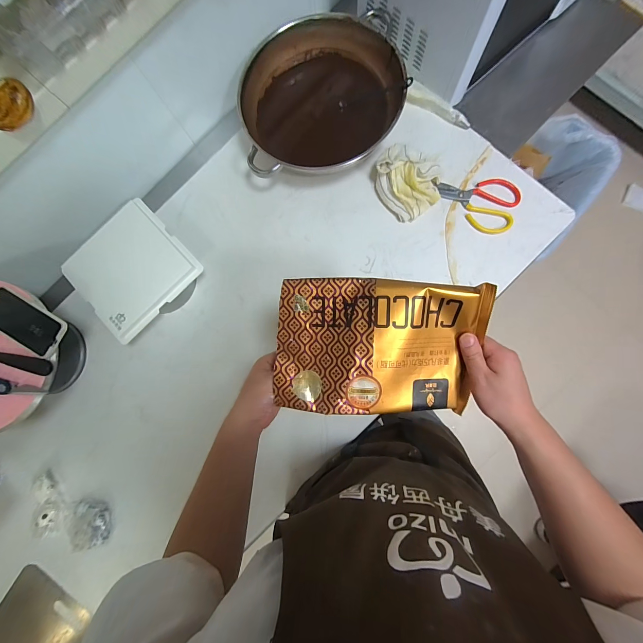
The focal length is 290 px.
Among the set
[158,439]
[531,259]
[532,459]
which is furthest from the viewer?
[158,439]

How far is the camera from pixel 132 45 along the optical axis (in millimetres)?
504

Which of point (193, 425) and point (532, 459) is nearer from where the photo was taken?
point (532, 459)

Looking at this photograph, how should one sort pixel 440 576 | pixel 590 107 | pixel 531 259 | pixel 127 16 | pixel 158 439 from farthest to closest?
pixel 590 107, pixel 158 439, pixel 531 259, pixel 127 16, pixel 440 576

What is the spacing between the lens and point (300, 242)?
2.201 feet

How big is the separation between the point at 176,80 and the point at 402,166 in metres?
0.521

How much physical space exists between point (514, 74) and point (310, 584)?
1.089m

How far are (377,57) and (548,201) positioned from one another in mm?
490

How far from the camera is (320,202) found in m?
0.674

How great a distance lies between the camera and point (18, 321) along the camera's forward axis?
22.08 inches

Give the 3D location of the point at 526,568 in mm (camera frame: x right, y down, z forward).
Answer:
(193, 233, 270)

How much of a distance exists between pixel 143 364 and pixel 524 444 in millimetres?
746

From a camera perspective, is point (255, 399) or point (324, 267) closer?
point (255, 399)

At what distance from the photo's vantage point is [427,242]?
638 mm

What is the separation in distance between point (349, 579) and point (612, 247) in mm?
1928

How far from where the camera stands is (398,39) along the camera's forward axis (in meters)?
0.633

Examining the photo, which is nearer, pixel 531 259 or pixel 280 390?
pixel 280 390

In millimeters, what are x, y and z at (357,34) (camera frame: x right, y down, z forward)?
(77, -619, 616)

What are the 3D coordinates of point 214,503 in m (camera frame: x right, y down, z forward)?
(-0.141, 0.240, 0.376)

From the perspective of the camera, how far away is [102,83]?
51.4 centimetres

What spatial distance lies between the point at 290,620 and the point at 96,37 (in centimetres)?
79.4

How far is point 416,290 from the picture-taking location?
1.169 feet

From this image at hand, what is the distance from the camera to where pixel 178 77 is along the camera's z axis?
24.27 inches
